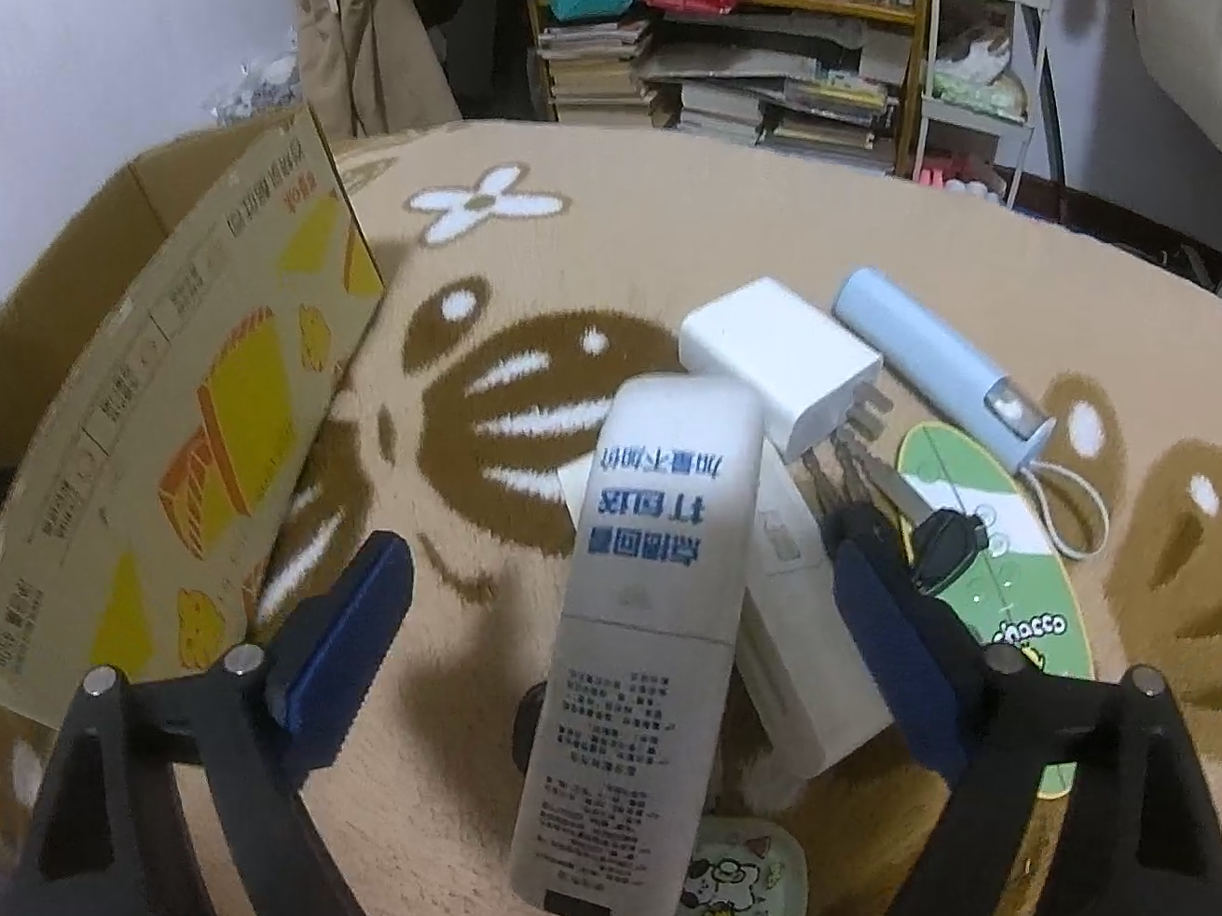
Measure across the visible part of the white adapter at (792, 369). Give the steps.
True size ≈ 6.7 cm
Endpoints: (717, 299), (845, 419)
Apparent size = √((845 − 717)² + (419 − 299)²) = 175 px
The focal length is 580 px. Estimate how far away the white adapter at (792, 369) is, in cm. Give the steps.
Depth = focal length × true size ÷ apparent size = 580 × 6.7 ÷ 175 = 22.2 cm
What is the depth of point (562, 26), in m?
0.882
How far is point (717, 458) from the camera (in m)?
0.129
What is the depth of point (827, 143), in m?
0.929
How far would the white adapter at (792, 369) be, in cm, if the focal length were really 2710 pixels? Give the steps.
Depth = focal length × true size ÷ apparent size = 2710 × 6.7 ÷ 175 = 103.8 cm
